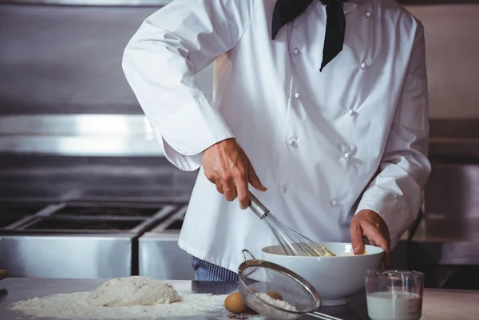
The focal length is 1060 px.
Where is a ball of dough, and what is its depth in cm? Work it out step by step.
Pixel: (132, 293)
Edges: (89, 294), (176, 290)
Apparent size = sqrt((176 - 89)^2 + (294 - 290)^2) = 87 px
Real size ≈ 17.3 cm
Depth = focal length * real size / apparent size = 1060 * 17.3 / 87 = 210.8 cm
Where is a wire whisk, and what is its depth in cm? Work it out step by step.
Pixel: (287, 234)
Edges: (249, 205), (330, 256)
Apparent size = sqrt((330 - 249)^2 + (256 - 205)^2) = 96 px
Real size ≈ 20.1 cm
Depth = focal length * real size / apparent size = 1060 * 20.1 / 96 = 221.9 cm
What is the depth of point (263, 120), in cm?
250.0
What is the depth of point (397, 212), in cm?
247.5
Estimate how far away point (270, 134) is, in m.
2.501
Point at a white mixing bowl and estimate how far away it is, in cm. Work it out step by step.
Pixel: (330, 270)
Edges: (263, 258), (379, 268)
Apparent size = sqrt((379 - 263)^2 + (268 - 258)^2) = 116 px
Real size ≈ 22.5 cm
Depth = focal length * real size / apparent size = 1060 * 22.5 / 116 = 205.6 cm
